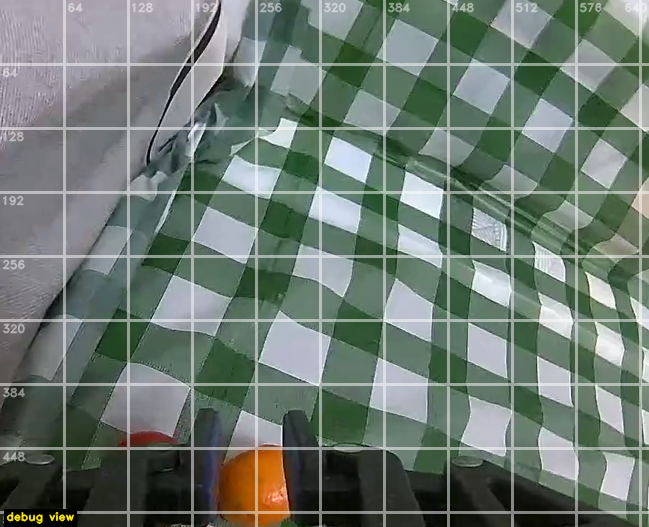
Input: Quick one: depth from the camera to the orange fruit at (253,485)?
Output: 0.196m
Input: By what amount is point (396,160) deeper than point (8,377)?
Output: 0.254m
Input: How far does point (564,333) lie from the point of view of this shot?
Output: 0.385m
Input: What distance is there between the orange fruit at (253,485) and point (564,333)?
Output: 0.284m
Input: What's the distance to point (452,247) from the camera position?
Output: 0.389m
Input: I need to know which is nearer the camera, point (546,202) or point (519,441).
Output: point (519,441)
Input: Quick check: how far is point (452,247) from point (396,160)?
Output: 0.081m
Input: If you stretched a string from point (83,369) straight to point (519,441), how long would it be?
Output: 0.250m
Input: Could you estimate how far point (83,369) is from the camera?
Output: 0.206m
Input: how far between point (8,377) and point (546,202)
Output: 0.397m
